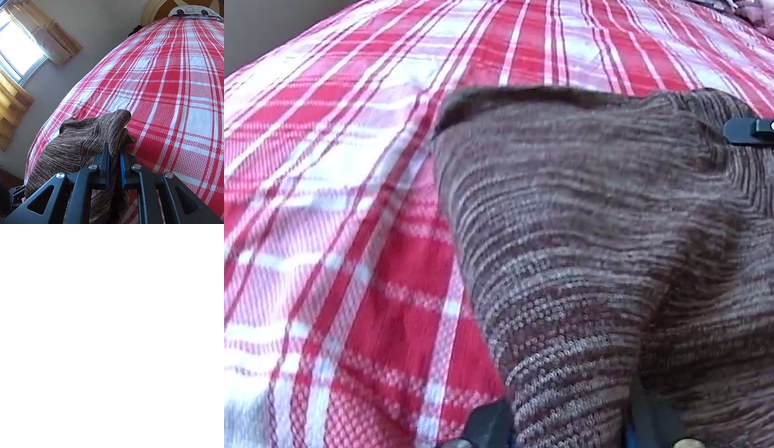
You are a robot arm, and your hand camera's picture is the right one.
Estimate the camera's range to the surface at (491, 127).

19 centimeters

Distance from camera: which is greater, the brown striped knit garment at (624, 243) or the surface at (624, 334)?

The brown striped knit garment at (624, 243)

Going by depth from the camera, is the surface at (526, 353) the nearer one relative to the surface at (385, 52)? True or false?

True

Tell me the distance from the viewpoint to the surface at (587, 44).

48 centimeters

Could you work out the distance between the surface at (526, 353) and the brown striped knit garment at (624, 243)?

6 centimeters

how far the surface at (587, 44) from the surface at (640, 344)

46 centimeters

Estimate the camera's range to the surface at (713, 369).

12 centimeters

